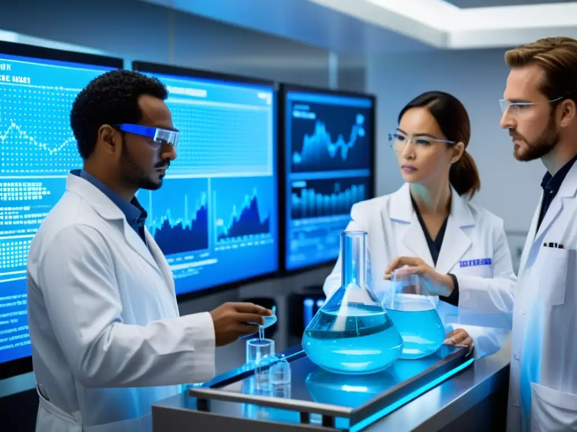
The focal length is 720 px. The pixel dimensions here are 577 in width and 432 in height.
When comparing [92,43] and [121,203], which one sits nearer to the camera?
[121,203]

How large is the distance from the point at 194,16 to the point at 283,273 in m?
1.11

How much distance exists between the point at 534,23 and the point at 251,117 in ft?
4.75

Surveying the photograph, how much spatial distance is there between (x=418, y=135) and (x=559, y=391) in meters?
0.92

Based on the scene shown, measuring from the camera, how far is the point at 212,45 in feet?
9.97

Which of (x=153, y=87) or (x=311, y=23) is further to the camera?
(x=311, y=23)

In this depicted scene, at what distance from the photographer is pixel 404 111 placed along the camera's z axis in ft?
7.62

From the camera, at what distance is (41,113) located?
1.80 metres

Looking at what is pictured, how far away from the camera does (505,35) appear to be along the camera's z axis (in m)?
3.23

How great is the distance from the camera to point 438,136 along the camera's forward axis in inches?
88.7

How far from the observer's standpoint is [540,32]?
10.5 feet

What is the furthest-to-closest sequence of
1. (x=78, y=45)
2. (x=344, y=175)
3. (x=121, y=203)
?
(x=344, y=175), (x=78, y=45), (x=121, y=203)

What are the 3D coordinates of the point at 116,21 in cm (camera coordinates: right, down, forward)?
(-59, -67, 247)

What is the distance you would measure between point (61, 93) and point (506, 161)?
2614mm

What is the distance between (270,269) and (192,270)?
0.54 metres

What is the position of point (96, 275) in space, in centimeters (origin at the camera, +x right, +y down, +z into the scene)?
(-36, 11, 134)

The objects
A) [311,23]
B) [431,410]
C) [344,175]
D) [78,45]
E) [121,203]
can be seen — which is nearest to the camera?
[431,410]

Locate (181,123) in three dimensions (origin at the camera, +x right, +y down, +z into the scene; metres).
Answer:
(-0.35, -0.30, 2.35)

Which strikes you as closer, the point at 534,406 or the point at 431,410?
the point at 431,410

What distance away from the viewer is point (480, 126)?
3840 mm

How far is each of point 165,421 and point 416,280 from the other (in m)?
0.61

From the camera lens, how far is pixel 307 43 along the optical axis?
144 inches

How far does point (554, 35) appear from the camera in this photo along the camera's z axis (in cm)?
320
